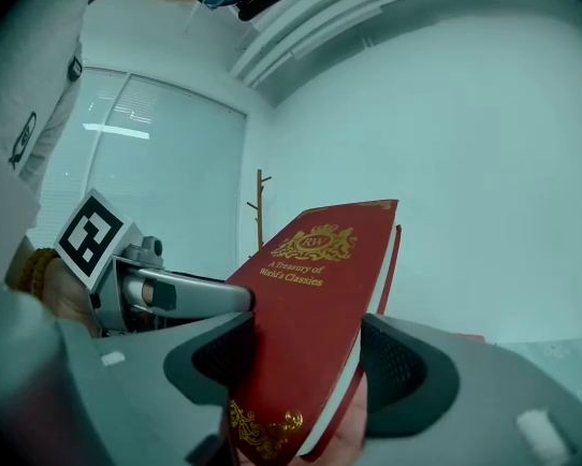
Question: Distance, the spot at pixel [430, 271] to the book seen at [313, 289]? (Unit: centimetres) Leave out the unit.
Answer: 76.5

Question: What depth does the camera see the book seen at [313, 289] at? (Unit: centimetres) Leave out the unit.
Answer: 10.6

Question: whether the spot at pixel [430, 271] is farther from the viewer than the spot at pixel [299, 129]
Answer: No.

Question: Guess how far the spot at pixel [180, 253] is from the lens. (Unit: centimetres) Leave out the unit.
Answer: 101.4

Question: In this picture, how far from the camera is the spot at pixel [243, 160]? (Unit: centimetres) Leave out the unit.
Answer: 131.1

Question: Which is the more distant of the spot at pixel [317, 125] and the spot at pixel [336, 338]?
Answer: spot at pixel [317, 125]

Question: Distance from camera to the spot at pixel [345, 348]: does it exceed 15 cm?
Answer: No.

